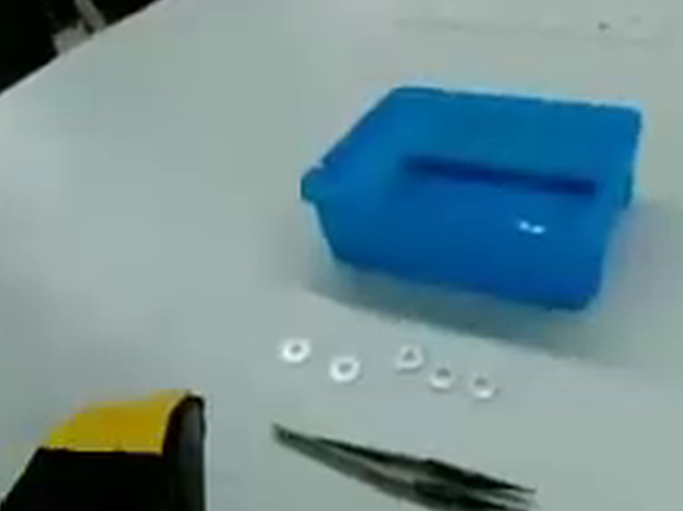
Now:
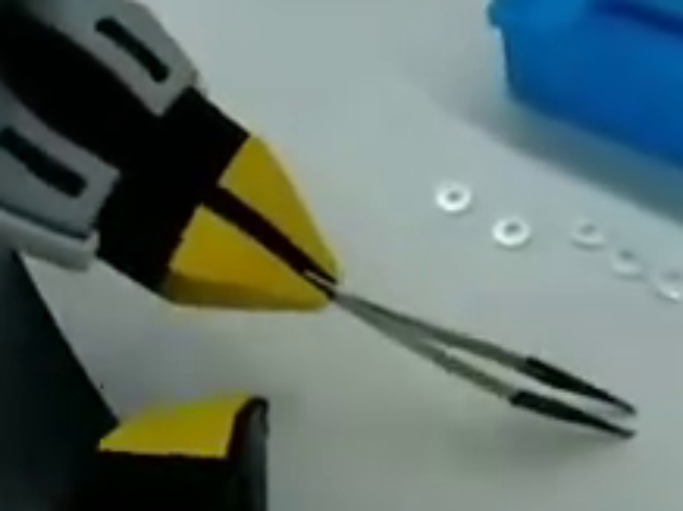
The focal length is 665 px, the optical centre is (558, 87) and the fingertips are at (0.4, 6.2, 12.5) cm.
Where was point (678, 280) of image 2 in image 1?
[487, 385]
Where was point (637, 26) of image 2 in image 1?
[433, 178]
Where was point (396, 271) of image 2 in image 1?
[255, 416]
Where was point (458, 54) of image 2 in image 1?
[288, 230]
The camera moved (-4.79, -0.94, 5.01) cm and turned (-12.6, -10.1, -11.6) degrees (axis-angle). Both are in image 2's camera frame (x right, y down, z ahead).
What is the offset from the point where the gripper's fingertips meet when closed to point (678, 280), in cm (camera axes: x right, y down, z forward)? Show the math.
Match in image 1: (487, 385)
Lens distortion: too large to triangulate
Depth by eye ≈ 25.3 cm
Right of the camera ≈ 4.8 cm
Down from the camera ≈ 7.6 cm
From the fingertips = (right, down, depth) - fingertips = (4.8, 7.6, 25.3) - (0.4, 6.2, 12.5) = (4.4, 1.4, 12.8) cm
Would closing now pinch that exact spot? no
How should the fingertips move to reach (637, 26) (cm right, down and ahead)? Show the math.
Match in image 1: (433, 178)
Lens distortion: small
Corrected for the turn = (433, 178) rotated by (12.6, 10.1, 11.6) degrees = (551, 17)
Parallax in x = 551 - 637 = -86 px
Pixels from centre = 551 - 558 = -7 px
Depth = (focal length * move right - pixels from centre * move ahead) / parallax = (665 * (-4.79) - (-7) * 5.01) / (-86) = (-3185.35 - (-35.07)) / (-86) = -3150.28 / (-86) = 36.6 cm
Right of the camera = (x - centre x) * depth / focal length = (637 - 558) * 36.6 / 665 = 4.3 cm
Down from the camera = (y - centre y) * depth / focal length = (26 - 87) * 36.6 / 665 = -3.4 cm
From the fingertips = (right, down, depth) - fingertips = (4.3, -3.4, 36.6) - (0.4, 6.2, 12.5) = (3.9, -9.6, 24.1) cm
Would closing now pinch that exact spot? no
